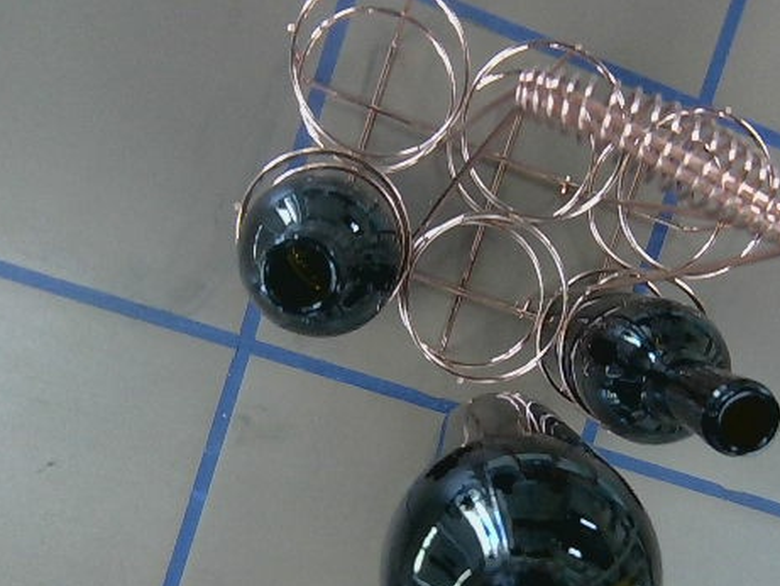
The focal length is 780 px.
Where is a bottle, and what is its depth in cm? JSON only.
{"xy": [647, 364], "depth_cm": 35.6}
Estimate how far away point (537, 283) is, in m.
0.517
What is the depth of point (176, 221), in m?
0.483
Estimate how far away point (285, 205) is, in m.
0.335
